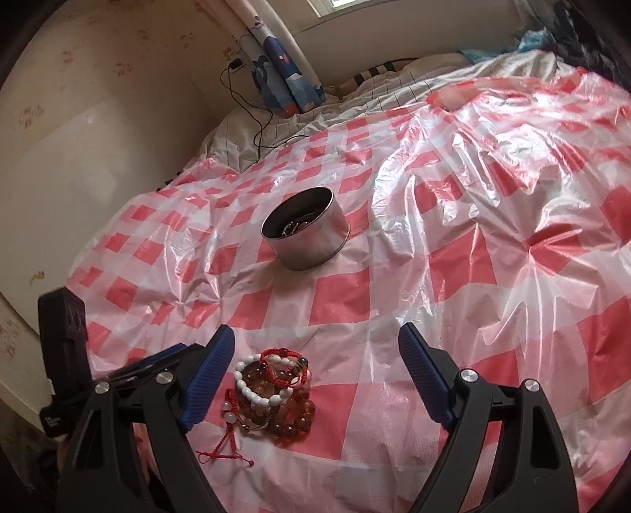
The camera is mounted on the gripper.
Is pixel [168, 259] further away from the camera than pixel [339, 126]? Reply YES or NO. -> NO.
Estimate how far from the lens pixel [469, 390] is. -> 0.06 meters.
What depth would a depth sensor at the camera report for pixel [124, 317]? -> 0.33 meters.
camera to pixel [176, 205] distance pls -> 0.53 meters.
